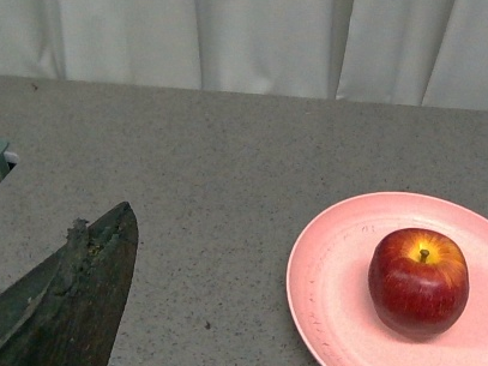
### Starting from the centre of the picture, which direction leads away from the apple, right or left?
Left.

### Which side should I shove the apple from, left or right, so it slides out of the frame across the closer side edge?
Left.

